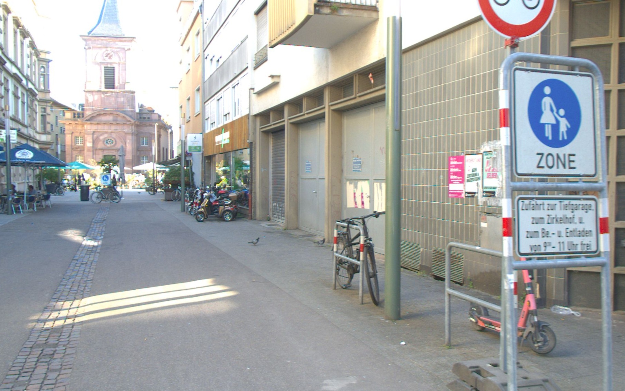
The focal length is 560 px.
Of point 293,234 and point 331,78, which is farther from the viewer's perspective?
point 293,234

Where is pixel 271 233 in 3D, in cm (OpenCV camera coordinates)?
(-120, 106, 1636)

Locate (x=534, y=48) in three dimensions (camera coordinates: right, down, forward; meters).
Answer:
(2.70, -1.70, 6.76)

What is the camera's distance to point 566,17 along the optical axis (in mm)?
3462

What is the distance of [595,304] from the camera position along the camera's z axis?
658cm

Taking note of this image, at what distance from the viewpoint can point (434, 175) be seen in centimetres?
899

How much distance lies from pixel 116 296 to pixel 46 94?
51.7m

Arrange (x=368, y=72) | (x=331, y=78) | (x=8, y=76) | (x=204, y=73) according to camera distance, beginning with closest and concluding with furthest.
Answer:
1. (x=368, y=72)
2. (x=331, y=78)
3. (x=204, y=73)
4. (x=8, y=76)

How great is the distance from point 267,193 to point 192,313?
45.5ft

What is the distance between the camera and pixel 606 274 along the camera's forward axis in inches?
256

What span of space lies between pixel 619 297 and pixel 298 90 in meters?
10.7

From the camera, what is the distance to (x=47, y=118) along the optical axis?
52.7 metres

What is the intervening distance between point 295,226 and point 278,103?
374 centimetres

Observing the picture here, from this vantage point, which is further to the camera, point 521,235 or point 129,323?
point 129,323

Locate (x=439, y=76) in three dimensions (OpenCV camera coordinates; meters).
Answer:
(1.99, -1.78, 8.76)

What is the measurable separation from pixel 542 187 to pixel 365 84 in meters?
5.78

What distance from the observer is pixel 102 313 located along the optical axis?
22.2 feet

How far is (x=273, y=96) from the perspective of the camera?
59.2ft

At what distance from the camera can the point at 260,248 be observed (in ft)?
42.9

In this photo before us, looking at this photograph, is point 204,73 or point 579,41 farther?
point 204,73

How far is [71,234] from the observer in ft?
55.8

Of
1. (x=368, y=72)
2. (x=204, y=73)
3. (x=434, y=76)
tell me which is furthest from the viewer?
(x=204, y=73)

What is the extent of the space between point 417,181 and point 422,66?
184cm
